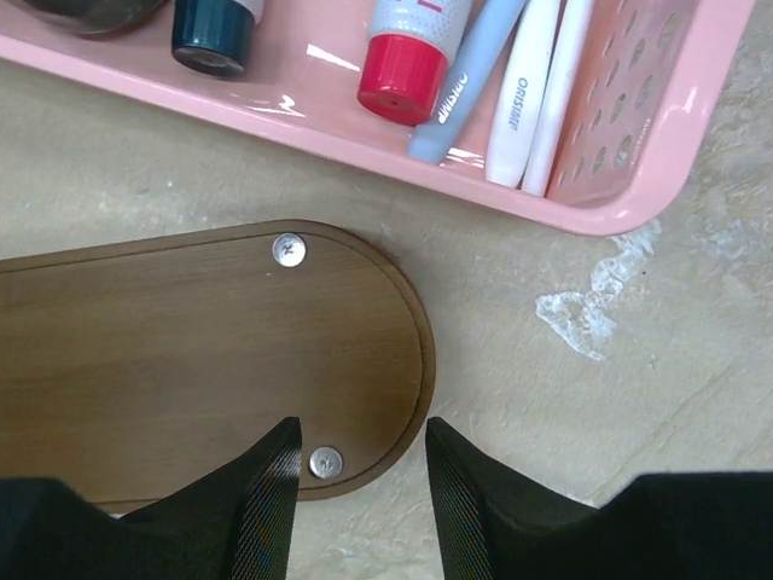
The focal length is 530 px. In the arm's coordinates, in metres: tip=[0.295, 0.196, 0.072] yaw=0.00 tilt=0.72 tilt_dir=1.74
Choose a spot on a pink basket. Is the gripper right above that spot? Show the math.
Pink basket: at (662, 42)
Spot straight below the gripper: (378, 397)
Gap right in the picture ≈ 0.073 m
Gap up in the picture ≈ 0.097 m
Picture right, in the arm's axes = (cos(yaw), sin(yaw)) = (cos(0.00), sin(0.00)) = (1.000, 0.000)
Picture up, in the arm's axes = (-sin(yaw), cos(yaw)) = (0.000, 1.000)
Move = gap right × picture right + gap up × picture up = 0.073 × (1.000, 0.000) + 0.097 × (0.000, 1.000) = (0.073, 0.097) m
Target = tip + move = (0.295, 0.196) + (0.073, 0.097) = (0.368, 0.293) m
Distance to move = √(0.073² + 0.097²) = 0.121 m
Lined up (within 0.02 m)? 0.121 ≥ 0.02, so no
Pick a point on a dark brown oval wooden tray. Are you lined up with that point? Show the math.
Dark brown oval wooden tray: at (97, 367)
Spot straight below the gripper: (378, 397)
Gap right in the picture ≈ -0.106 m
Gap up in the picture ≈ 0.008 m
Picture right, in the arm's axes = (cos(yaw), sin(yaw)) = (cos(0.00), sin(0.00)) = (1.000, 0.000)
Picture up, in the arm's axes = (-sin(yaw), cos(yaw)) = (0.000, 1.000)
Move = gap right × picture right + gap up × picture up = -0.106 × (1.000, 0.000) + 0.008 × (0.000, 1.000) = (-0.106, 0.008) m
Target = tip + move = (0.295, 0.196) + (-0.106, 0.008) = (0.189, 0.204) m
Distance to move = √((-0.106)² + 0.008²) = 0.106 m
Lined up (within 0.02 m)? 0.106 ≥ 0.02, so no
